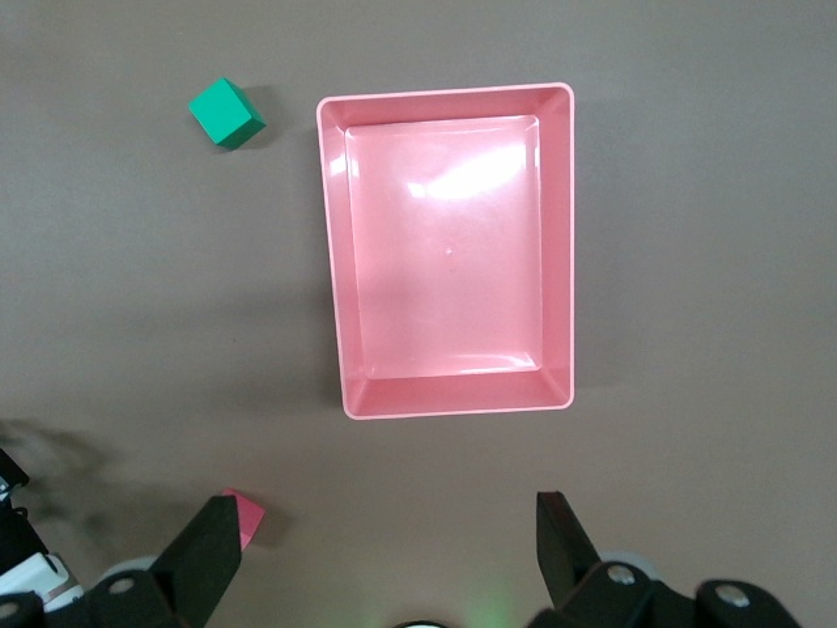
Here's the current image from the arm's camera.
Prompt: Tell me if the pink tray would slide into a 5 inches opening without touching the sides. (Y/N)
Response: N

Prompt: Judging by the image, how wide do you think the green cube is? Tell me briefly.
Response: It measures about 2.2 inches.

